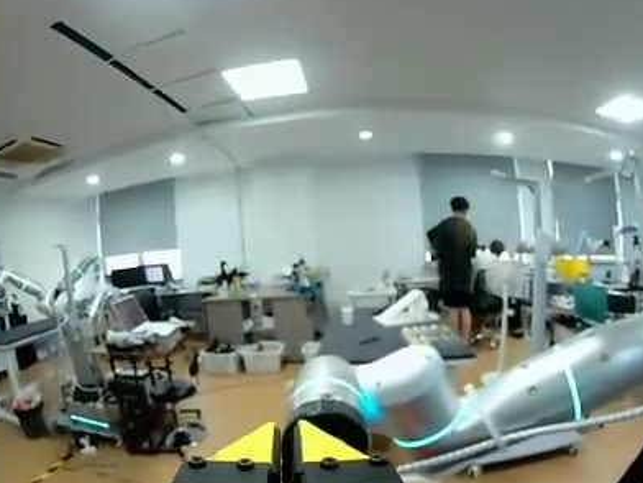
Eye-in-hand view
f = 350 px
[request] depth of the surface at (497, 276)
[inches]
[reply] Roughly 109.5 inches from the viewpoint.
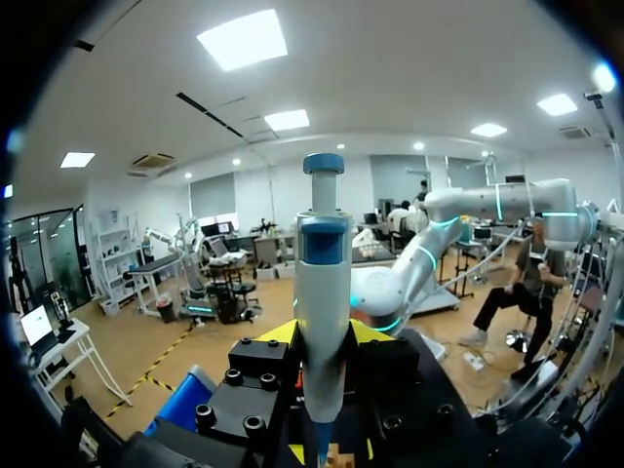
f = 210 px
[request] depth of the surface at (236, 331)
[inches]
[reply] Roughly 81.1 inches from the viewpoint.
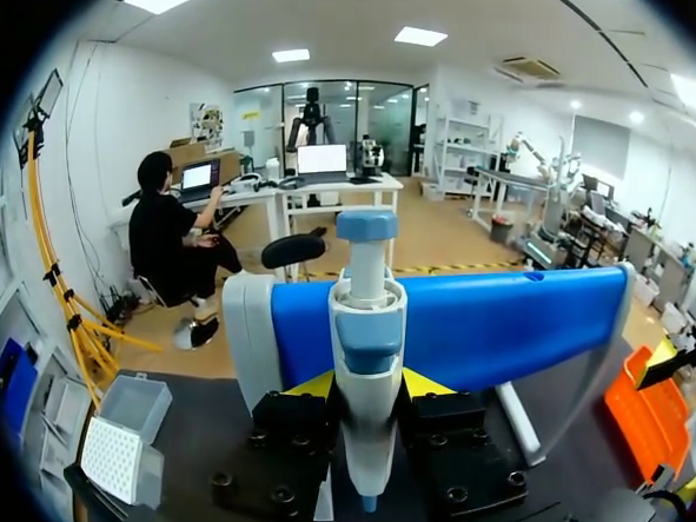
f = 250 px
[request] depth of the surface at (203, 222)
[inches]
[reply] Roughly 48.2 inches from the viewpoint.
